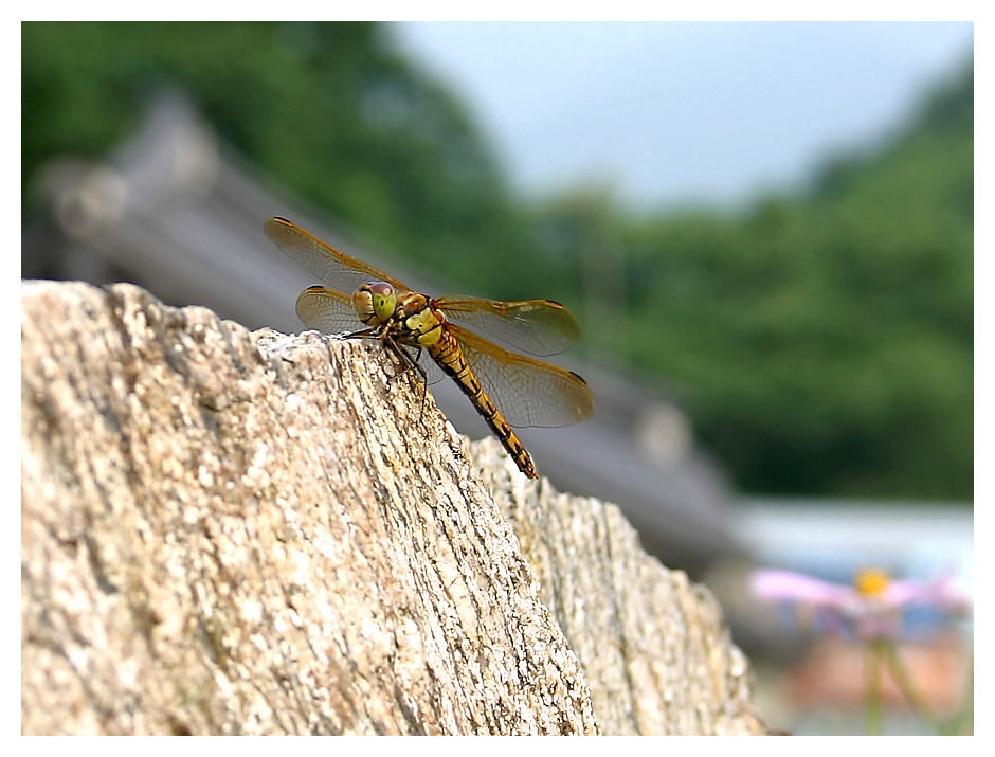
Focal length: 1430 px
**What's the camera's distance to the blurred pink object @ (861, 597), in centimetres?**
Around 43.1 cm.

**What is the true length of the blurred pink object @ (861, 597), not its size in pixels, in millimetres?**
65 mm end to end.

